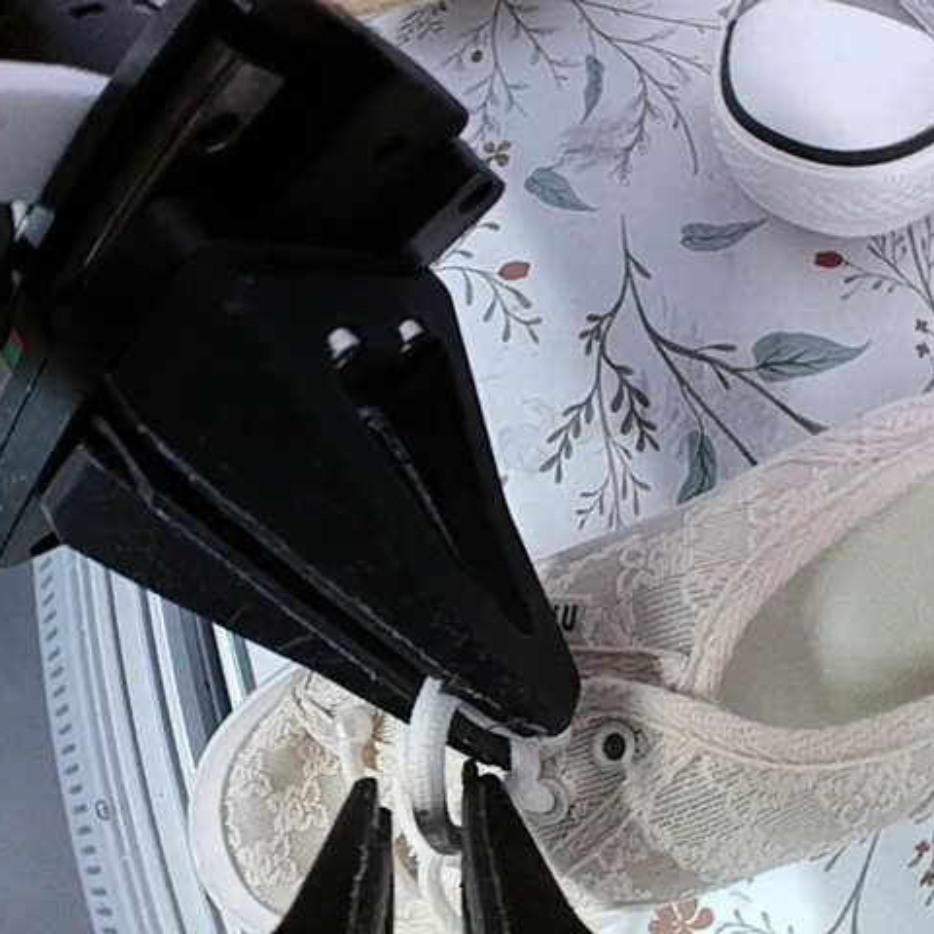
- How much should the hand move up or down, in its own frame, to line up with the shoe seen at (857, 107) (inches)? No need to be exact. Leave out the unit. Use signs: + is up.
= 4
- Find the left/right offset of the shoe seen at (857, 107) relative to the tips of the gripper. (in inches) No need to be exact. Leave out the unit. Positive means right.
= 4
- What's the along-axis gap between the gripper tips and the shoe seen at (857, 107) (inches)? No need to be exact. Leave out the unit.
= 3
